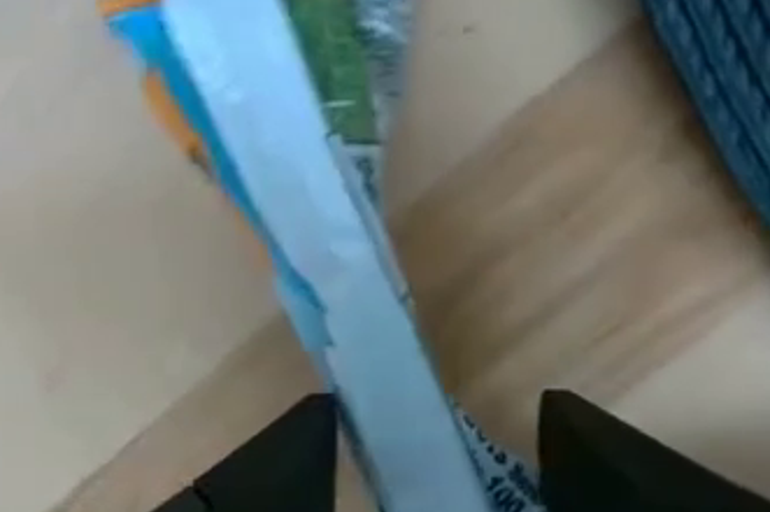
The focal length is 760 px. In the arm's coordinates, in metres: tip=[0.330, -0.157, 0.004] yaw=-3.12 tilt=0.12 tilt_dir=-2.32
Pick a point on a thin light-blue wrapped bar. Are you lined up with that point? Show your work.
Thin light-blue wrapped bar: pixel (347, 315)
Going straight down, the gripper lands at: (445, 429)
Offset right in the picture ≈ -0.014 m
Offset up in the picture ≈ 0.020 m
Picture right, in the arm's axes = (cos(yaw), sin(yaw)) = (cos(-3.12), sin(-3.12)) = (-1.000, -0.022)
Picture up, in the arm's axes = (-sin(yaw), cos(yaw)) = (0.022, -1.000)
Move = offset right × picture right + offset up × picture up = -0.014 × (-1.000, -0.022) + 0.020 × (0.022, -1.000) = (0.014, -0.020) m
New position = tip + move = (0.330, -0.157) + (0.014, -0.020) = (0.344, -0.177) m
Length of the move = √(0.014² + (-0.020)²) = 0.024 m
Lined up (within 0.02 m)? 0.024 ≥ 0.02, so no
